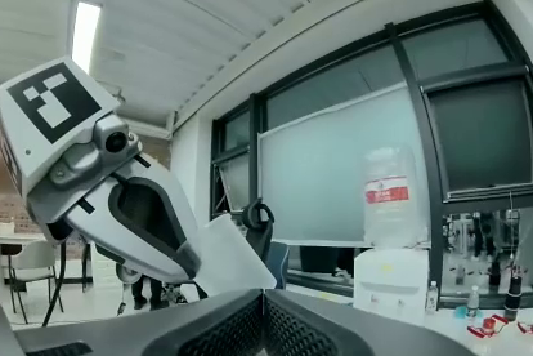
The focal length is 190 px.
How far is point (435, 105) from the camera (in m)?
1.034
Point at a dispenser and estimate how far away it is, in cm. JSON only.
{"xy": [393, 276], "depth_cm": 65.8}
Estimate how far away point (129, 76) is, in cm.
201.8
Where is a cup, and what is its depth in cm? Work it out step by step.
Position in the image: (228, 256)
Endpoints: (198, 284), (252, 246)
Size in pixels = sqrt((252 - 198)^2 + (284 - 246)^2) = 66 px
Actual size ≈ 5.4 cm
Distance = focal length * actual size / size in pixels = 190 * 5.4 / 66 = 15.5 cm
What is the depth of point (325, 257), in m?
2.067
